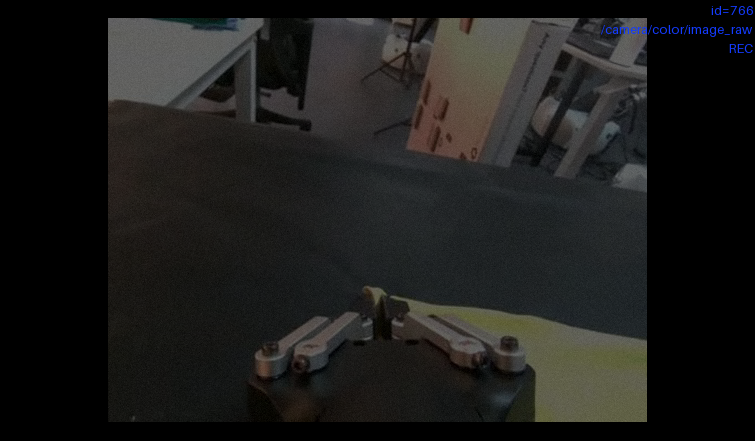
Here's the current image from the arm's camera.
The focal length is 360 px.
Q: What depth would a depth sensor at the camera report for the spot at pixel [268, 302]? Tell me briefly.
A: About 212 mm.
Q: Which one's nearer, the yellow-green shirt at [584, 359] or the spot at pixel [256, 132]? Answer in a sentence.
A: That would be the yellow-green shirt at [584, 359].
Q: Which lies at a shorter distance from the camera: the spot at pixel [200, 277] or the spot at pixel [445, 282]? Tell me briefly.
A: Looks like the spot at pixel [200, 277].
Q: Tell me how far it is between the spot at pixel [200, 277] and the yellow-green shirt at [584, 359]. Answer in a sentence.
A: That's roughly 244 mm.
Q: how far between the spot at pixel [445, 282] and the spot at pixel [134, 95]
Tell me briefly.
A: Around 387 mm.
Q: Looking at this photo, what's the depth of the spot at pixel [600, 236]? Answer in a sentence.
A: I'd say 346 mm.
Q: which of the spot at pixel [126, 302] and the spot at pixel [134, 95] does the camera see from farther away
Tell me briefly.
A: Farther: the spot at pixel [134, 95]
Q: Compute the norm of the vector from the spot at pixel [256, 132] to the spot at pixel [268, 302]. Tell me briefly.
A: Roughly 210 mm in a straight line.
